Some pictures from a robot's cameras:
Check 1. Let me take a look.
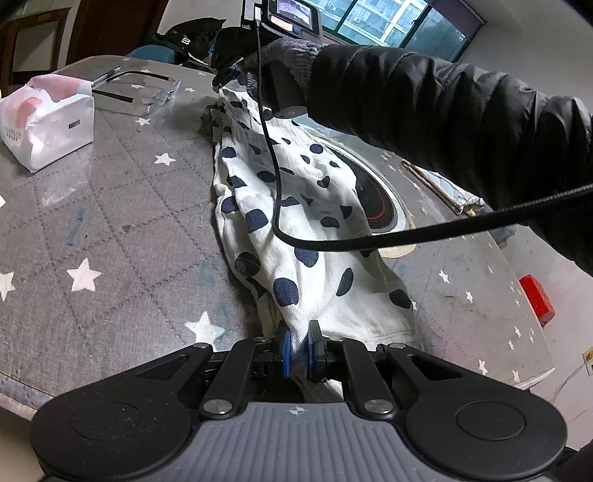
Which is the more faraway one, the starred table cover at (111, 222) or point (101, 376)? starred table cover at (111, 222)
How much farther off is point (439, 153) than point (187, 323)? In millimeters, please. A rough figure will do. 31
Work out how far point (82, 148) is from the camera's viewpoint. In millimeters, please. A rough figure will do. 214
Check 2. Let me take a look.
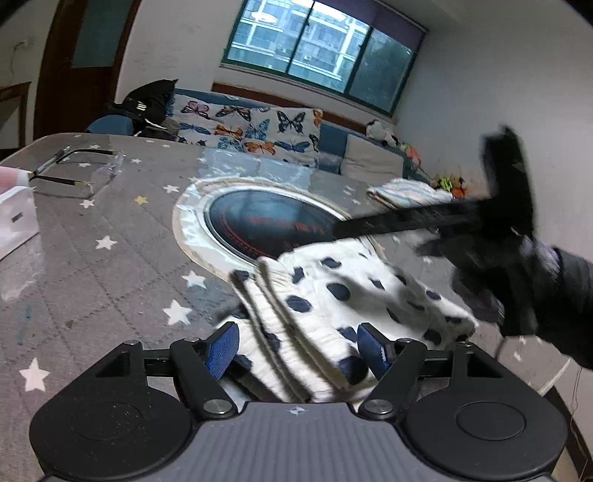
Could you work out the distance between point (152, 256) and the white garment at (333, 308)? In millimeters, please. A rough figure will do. 178
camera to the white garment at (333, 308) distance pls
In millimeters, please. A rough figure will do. 201
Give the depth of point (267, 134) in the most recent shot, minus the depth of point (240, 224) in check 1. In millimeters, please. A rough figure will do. 1641
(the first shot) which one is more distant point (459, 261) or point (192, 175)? point (459, 261)
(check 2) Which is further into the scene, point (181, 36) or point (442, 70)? point (442, 70)
